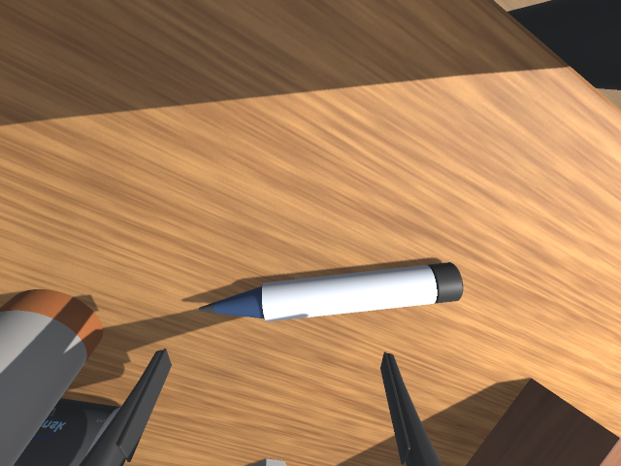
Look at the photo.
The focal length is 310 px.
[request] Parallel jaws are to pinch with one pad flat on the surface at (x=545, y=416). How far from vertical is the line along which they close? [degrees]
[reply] 90°.
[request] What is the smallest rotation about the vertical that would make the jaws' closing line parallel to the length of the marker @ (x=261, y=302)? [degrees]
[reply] 7°.
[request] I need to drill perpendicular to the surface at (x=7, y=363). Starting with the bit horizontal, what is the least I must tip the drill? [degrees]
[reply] 0°.
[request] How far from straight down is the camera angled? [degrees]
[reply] 29°.
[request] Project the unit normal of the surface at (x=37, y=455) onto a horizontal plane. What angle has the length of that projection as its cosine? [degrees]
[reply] 8°.
